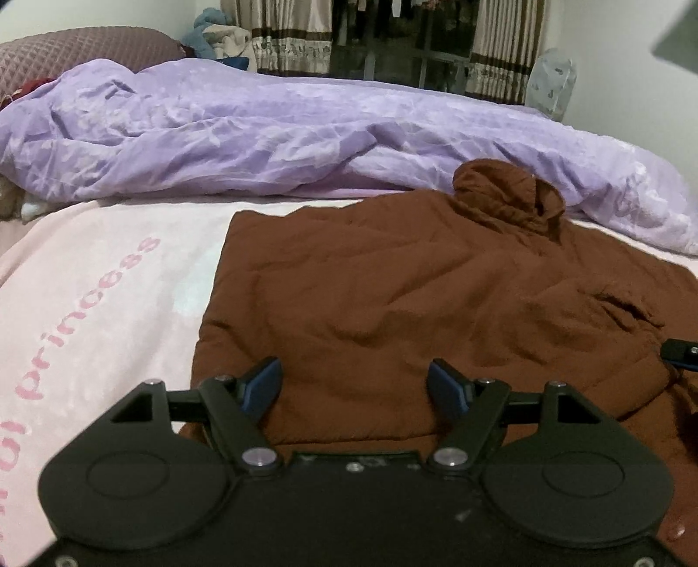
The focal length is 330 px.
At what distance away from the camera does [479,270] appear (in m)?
0.212

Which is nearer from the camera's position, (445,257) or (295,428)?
(295,428)

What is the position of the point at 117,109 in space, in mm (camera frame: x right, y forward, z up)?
(-492, 452, 358)

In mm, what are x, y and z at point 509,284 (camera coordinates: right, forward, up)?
(107, 207, -1)

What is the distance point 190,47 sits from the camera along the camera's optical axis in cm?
156.5

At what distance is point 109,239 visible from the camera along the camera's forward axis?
0.279 metres

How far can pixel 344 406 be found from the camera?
14.0 cm

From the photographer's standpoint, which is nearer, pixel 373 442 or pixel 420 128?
pixel 373 442

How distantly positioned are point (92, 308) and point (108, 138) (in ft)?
1.352

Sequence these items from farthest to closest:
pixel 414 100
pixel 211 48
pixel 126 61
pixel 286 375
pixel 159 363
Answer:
pixel 211 48
pixel 126 61
pixel 414 100
pixel 159 363
pixel 286 375

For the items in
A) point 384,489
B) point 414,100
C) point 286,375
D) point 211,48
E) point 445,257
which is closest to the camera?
point 384,489

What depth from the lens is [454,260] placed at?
221 mm

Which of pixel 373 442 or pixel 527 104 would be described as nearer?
pixel 373 442

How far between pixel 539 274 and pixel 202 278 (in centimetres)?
27.1

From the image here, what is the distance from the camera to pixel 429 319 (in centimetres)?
17.8

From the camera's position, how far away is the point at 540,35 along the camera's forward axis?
162.0 cm

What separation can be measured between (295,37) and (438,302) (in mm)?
2330

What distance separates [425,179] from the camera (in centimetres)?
39.1

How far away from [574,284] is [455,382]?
17.1 centimetres

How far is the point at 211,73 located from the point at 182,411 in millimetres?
1497

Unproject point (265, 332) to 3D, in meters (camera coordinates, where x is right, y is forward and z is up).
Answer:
(-0.048, 0.166, -0.026)

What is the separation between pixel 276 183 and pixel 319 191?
0.054 metres

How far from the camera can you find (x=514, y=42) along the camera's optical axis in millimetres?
1683
